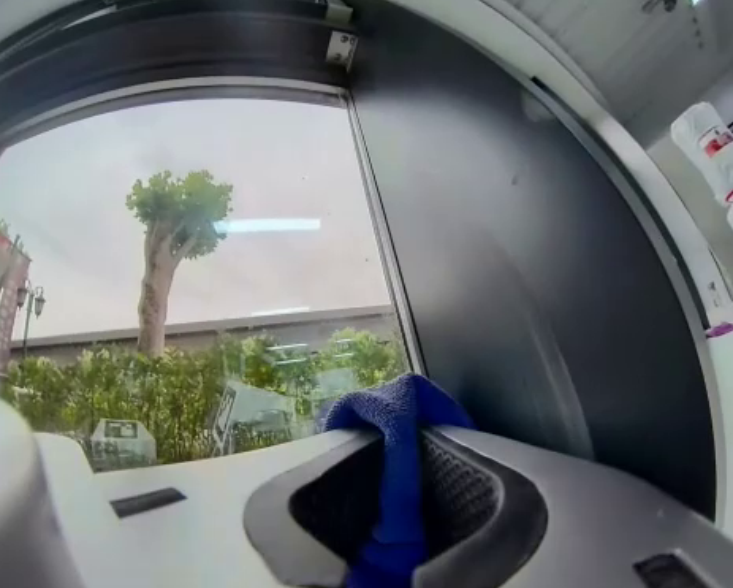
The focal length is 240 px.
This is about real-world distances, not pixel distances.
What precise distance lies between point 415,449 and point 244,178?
0.799ft

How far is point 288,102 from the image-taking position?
0.850 ft

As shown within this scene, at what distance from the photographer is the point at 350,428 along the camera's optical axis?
9.3 centimetres

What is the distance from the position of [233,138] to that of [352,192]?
14.6 cm

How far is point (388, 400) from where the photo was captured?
0.096 metres

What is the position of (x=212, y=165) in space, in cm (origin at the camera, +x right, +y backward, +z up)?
(-14.9, -19.9, 12.2)

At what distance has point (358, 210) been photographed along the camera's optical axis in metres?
0.206

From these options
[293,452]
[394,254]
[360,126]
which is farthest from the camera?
[360,126]

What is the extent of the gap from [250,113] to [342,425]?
331mm

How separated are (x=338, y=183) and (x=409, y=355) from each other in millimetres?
169

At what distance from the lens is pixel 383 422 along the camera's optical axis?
0.090 metres

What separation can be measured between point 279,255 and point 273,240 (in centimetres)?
1.6

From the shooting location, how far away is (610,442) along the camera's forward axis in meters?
0.047

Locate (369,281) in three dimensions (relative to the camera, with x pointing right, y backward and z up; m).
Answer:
(0.002, -0.182, 0.010)

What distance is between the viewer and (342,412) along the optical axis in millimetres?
98

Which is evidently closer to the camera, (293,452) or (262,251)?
(293,452)

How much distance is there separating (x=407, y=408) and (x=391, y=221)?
0.416 ft

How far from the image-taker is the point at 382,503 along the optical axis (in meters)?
0.079

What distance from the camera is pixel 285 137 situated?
232mm

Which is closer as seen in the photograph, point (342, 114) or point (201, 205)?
point (201, 205)

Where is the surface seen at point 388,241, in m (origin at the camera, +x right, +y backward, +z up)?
(0.016, -0.172, 0.038)

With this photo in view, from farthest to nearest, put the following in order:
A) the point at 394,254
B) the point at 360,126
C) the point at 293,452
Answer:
the point at 360,126, the point at 394,254, the point at 293,452
